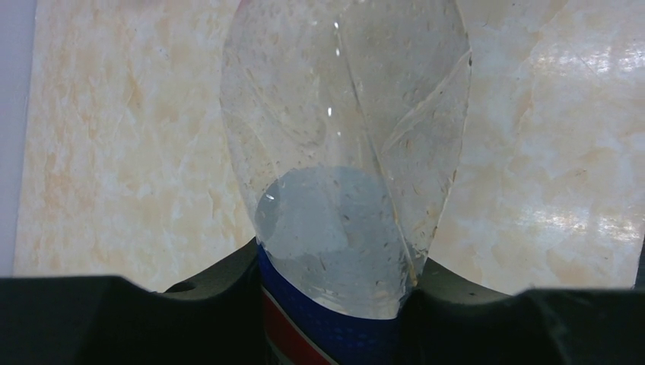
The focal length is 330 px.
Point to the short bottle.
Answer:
(345, 152)

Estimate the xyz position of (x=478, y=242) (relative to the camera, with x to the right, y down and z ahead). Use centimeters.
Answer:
(9.6, 3.8, 20.7)

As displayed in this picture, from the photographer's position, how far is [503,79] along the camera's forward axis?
0.202 meters

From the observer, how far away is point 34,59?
47.7cm

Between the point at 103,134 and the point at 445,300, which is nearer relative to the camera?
the point at 445,300

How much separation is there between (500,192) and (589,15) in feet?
0.359

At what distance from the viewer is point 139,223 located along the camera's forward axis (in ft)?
1.184

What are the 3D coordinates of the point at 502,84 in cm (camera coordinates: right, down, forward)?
(10.8, -6.1, 20.3)

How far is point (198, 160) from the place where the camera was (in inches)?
12.62

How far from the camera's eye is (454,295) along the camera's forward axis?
0.225ft

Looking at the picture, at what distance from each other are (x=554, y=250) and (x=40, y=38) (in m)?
0.663

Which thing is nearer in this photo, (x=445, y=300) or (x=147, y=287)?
(x=445, y=300)

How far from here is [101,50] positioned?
0.400 meters

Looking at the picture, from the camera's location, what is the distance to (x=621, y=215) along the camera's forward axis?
17.6 cm

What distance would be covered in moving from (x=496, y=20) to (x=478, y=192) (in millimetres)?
109

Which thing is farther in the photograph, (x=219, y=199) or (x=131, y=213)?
(x=131, y=213)

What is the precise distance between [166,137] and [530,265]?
0.341 m

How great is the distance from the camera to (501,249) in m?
0.202
